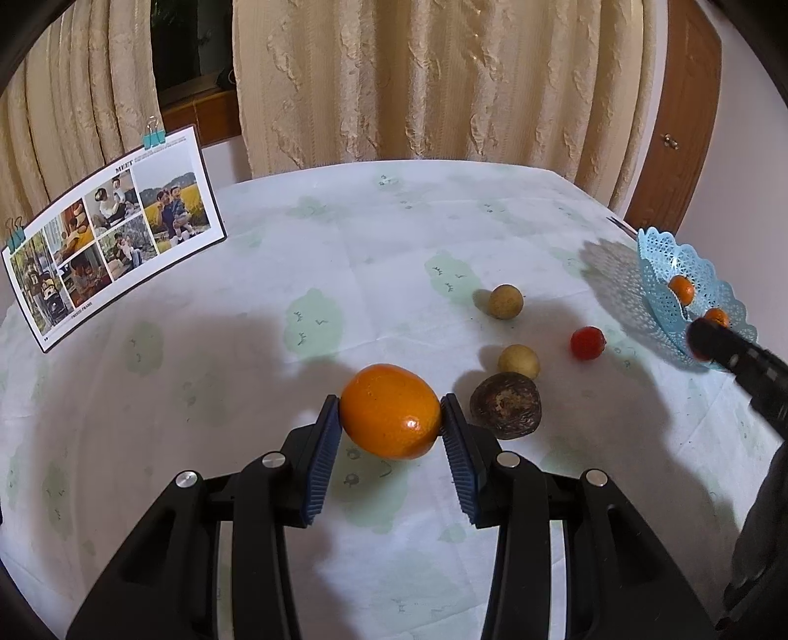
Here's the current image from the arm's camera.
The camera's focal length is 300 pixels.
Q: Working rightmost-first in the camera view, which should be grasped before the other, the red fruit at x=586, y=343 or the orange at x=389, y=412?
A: the red fruit
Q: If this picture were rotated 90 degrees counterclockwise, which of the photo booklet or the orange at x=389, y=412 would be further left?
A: the photo booklet
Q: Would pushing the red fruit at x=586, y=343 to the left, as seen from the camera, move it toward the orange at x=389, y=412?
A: yes
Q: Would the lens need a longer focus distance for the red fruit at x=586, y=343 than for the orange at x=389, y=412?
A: yes
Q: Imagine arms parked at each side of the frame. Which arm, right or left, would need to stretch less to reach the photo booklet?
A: left
